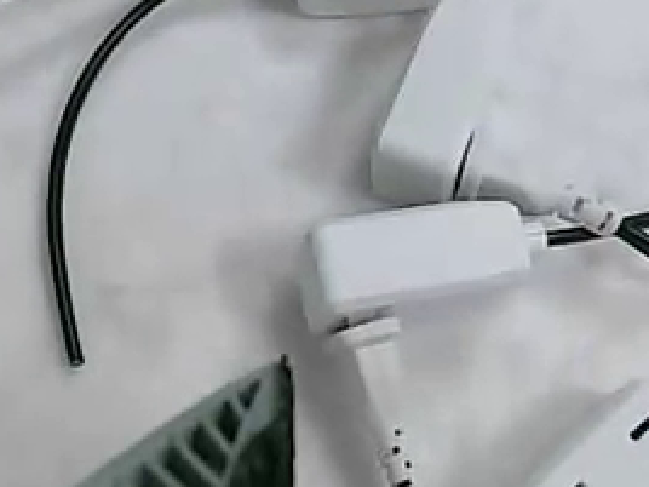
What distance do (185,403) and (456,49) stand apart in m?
0.10

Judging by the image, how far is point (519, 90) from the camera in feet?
0.92

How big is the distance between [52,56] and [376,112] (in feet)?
0.28

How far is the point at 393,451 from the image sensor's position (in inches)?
9.31

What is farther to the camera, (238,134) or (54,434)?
(238,134)

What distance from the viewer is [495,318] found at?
0.26 meters

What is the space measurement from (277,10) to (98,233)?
76mm

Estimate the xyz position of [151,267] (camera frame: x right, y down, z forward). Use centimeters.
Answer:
(-4.1, 0.6, 26.4)

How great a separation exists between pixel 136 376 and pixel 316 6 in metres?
0.10

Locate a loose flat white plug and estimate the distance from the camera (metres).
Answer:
[417, 258], 0.235 metres

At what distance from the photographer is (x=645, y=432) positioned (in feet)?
0.76

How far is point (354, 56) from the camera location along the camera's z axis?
28.3 centimetres

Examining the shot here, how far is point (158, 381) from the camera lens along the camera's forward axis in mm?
255

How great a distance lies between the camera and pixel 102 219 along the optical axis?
26.8cm

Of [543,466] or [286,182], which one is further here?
[286,182]

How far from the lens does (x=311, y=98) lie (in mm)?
279

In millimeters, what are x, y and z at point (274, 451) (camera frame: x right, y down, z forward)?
(-5, 22, 116)

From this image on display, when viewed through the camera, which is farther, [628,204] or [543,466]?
[628,204]
